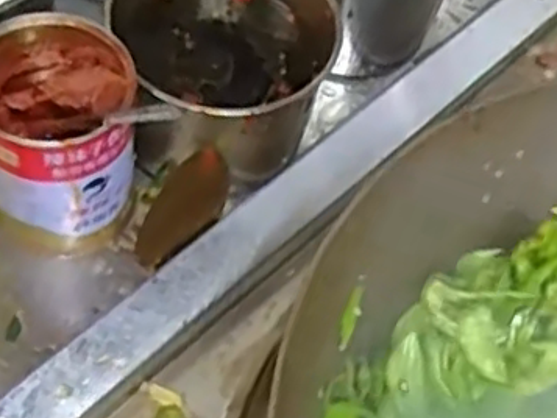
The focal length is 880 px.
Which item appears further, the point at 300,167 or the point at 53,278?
the point at 300,167

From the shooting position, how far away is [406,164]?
1.613ft

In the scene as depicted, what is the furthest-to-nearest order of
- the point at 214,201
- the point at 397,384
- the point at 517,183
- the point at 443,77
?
the point at 443,77 → the point at 214,201 → the point at 517,183 → the point at 397,384

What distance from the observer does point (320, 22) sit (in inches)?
23.32

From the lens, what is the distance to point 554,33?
2.604 ft

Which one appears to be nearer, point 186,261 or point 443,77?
point 186,261

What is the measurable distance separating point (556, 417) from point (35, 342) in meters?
0.315

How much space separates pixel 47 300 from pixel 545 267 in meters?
0.309

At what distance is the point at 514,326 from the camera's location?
19.90 inches

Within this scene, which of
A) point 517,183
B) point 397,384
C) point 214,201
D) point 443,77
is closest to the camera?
point 397,384

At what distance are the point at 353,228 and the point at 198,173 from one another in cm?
13.9

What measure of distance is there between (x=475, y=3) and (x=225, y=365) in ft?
1.232

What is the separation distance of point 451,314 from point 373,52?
253mm

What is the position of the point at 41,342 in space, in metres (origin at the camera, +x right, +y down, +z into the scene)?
(-0.152, 0.086, 0.555)

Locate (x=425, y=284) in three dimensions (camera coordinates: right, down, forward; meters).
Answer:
(0.087, 0.045, 0.531)

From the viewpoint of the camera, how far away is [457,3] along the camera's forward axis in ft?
2.466

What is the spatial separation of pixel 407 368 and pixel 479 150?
0.133 m

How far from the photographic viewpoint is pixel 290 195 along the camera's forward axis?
2.107 feet

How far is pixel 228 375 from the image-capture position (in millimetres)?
593

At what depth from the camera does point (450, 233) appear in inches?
21.17

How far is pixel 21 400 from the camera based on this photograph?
52.1 cm

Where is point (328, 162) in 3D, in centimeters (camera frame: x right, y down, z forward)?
(3.6, -3.4, 66.1)
